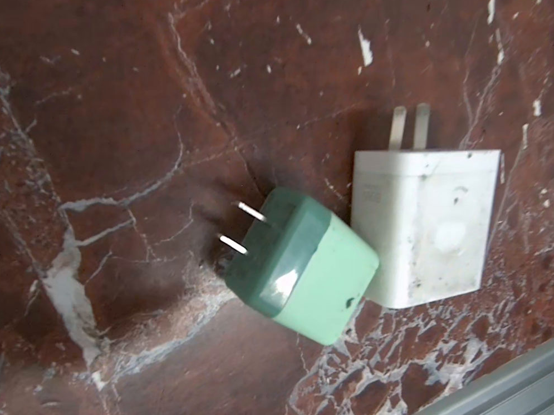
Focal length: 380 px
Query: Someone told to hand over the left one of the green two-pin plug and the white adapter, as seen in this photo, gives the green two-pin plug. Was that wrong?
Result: no
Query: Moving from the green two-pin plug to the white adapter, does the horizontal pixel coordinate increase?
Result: yes
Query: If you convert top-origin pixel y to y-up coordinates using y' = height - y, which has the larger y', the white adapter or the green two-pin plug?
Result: the white adapter
